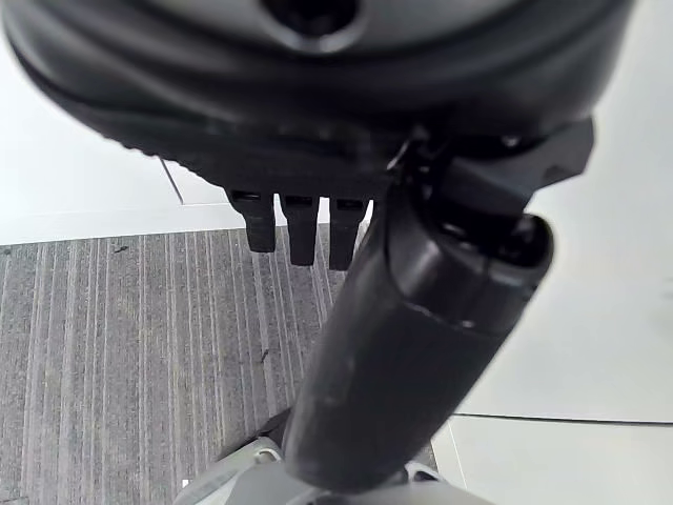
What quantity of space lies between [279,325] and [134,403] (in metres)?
0.270

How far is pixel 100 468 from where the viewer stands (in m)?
0.504

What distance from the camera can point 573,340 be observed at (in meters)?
0.261

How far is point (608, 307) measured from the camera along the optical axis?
0.747ft

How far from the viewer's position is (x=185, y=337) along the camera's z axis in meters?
0.595

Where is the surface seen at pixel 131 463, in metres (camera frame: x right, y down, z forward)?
(-0.355, 0.323, 0.514)

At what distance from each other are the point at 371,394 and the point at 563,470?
342 mm

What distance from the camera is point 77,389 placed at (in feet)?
1.754

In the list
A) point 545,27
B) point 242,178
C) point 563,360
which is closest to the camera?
point 545,27

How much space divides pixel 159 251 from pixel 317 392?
685mm

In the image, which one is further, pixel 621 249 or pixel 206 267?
pixel 206 267

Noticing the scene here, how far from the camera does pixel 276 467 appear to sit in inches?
4.40

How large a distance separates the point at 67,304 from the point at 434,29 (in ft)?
2.476

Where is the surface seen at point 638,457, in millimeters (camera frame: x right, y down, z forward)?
(202, 135, 218)

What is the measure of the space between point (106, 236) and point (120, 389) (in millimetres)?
295

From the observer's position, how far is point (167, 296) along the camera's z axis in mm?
615

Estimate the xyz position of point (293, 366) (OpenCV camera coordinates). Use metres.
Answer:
(-0.109, 0.196, 0.610)

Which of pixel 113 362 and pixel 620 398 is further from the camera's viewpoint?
pixel 113 362

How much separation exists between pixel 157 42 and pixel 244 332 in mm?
623

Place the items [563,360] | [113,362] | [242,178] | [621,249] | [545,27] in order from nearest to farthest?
[545,27], [242,178], [621,249], [563,360], [113,362]

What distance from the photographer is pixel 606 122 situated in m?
0.211

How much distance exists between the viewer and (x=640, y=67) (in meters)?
0.185

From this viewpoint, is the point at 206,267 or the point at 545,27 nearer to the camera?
the point at 545,27
